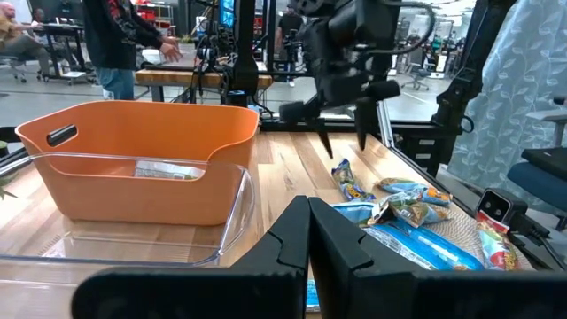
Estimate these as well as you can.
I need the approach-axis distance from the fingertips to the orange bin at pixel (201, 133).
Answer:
The orange bin at pixel (201, 133): 0.40 m.
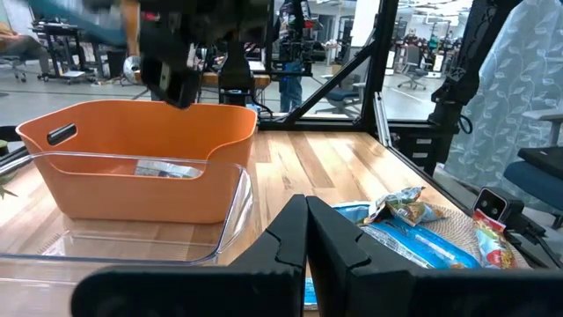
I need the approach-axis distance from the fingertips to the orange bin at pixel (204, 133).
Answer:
The orange bin at pixel (204, 133): 0.40 m.
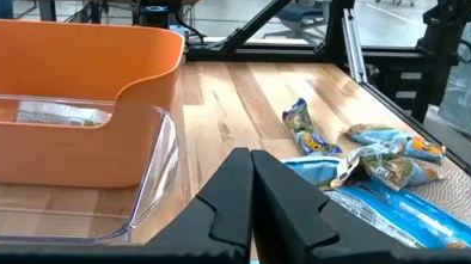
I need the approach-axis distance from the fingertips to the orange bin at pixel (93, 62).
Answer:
The orange bin at pixel (93, 62): 0.40 m.
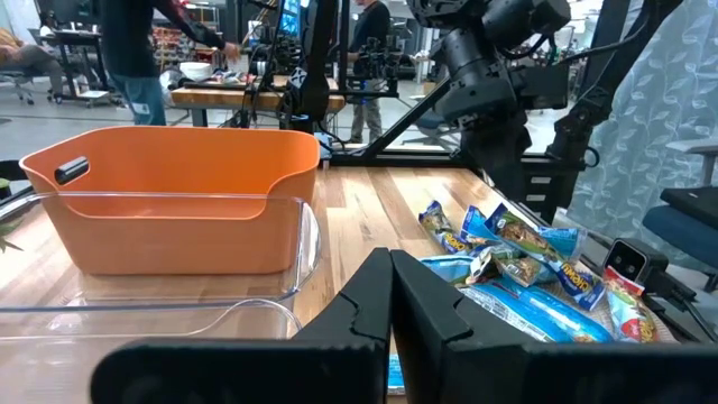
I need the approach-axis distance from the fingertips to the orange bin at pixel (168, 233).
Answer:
The orange bin at pixel (168, 233): 0.22 m.
